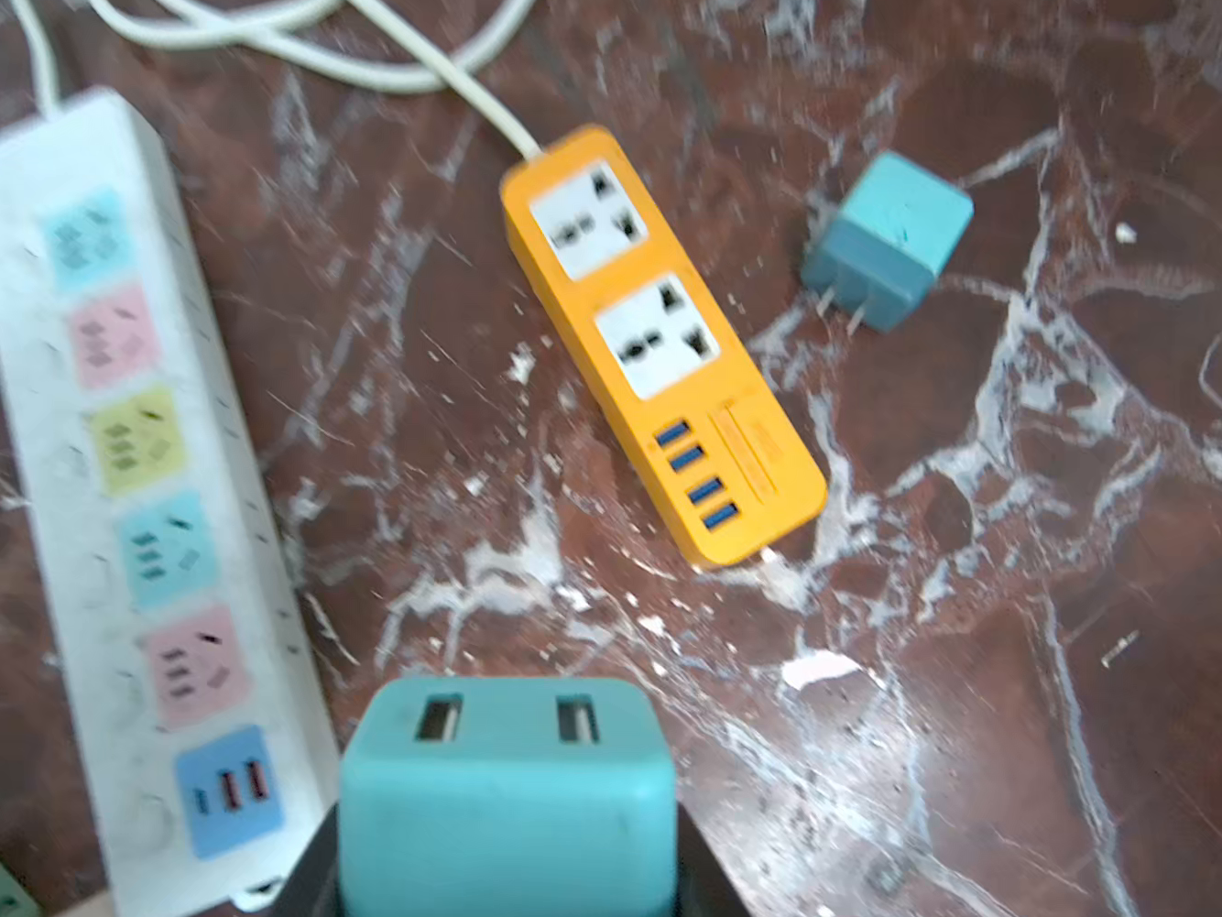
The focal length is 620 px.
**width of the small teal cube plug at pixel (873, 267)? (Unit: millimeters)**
Around 41 millimeters, I'd say.

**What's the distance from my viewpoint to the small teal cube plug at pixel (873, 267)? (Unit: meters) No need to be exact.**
Roughly 0.22 meters.

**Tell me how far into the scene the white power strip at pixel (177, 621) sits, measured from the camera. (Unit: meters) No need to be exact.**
That's 0.23 meters.

